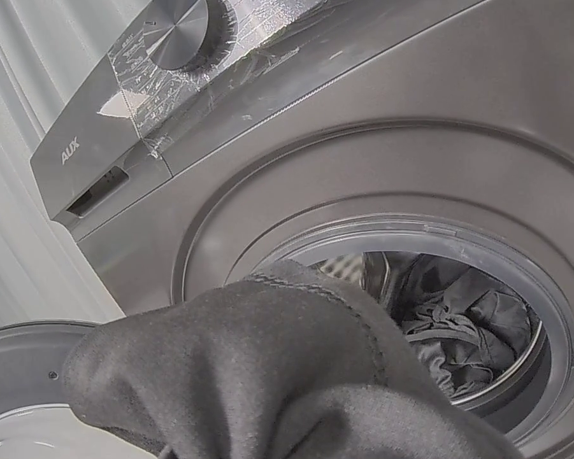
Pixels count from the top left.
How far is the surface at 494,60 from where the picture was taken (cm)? 15.4 centimetres.
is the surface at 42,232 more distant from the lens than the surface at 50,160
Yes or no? Yes.
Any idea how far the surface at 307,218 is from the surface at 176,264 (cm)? 14.7 centimetres.
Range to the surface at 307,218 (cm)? 25.0 centimetres.
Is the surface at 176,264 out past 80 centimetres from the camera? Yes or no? No.
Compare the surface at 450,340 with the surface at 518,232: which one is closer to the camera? The surface at 518,232.
